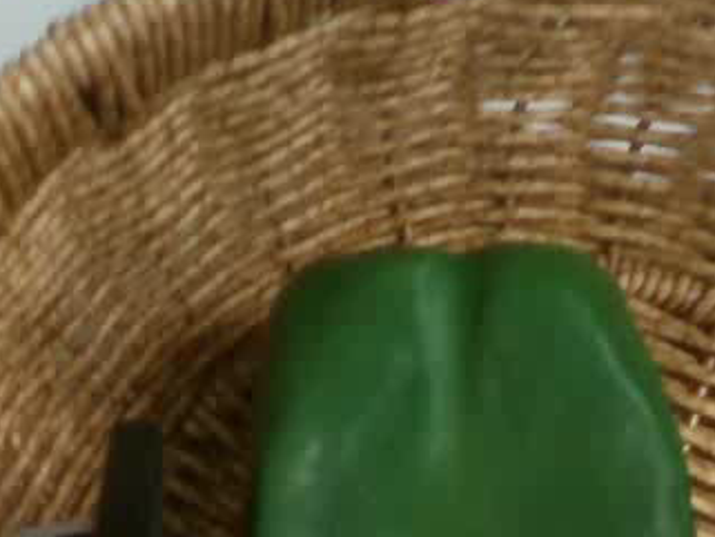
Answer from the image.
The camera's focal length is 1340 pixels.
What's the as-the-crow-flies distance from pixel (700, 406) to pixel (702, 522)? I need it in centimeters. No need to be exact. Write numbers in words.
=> Two centimetres.
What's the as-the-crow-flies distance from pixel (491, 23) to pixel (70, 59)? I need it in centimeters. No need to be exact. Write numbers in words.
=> Seven centimetres.
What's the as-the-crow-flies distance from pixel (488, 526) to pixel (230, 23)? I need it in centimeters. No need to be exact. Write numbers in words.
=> Eight centimetres.
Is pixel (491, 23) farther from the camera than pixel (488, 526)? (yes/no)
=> Yes.
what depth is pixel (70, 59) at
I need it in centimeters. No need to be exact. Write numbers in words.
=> Eighteen centimetres.
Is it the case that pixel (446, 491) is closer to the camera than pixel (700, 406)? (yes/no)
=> Yes.
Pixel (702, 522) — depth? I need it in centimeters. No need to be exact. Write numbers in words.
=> Twenty-five centimetres.
